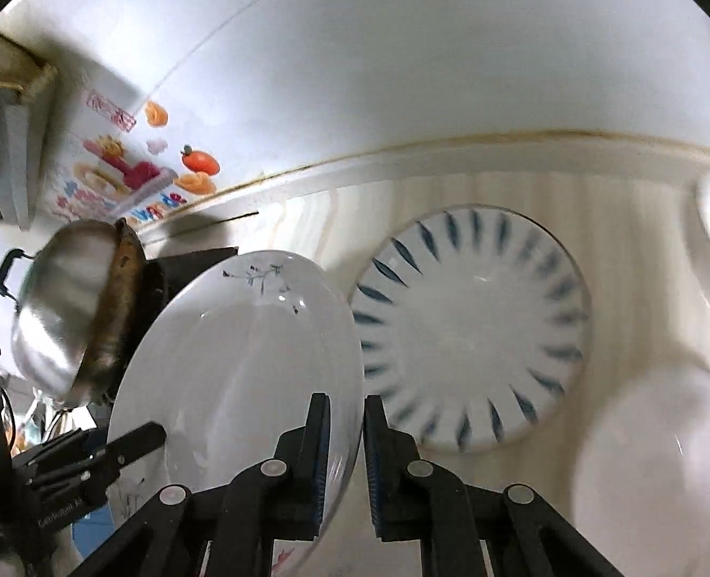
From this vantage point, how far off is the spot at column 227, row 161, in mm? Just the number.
396
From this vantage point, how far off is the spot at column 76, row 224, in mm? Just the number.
343
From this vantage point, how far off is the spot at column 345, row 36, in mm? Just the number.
205
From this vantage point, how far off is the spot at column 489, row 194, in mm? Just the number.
283
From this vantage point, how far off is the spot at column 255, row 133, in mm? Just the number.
338
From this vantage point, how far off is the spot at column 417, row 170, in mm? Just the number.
324
